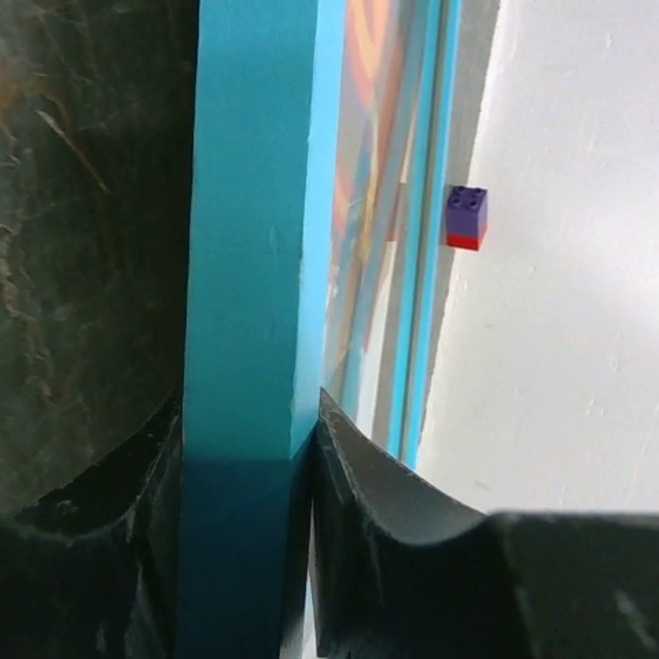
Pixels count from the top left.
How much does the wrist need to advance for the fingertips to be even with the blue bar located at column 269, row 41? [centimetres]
1.7

